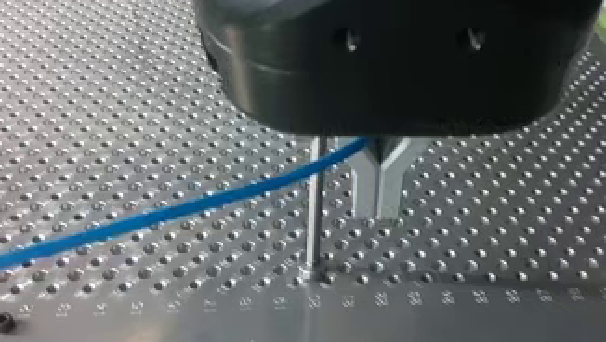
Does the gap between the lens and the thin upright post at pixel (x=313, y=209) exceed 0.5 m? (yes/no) No
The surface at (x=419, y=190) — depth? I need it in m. ~0.409 m
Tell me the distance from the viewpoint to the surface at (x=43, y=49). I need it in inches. ~21.9 in
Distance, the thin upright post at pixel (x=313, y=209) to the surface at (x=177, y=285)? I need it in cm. ~9.5 cm
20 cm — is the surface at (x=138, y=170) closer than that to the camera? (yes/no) No
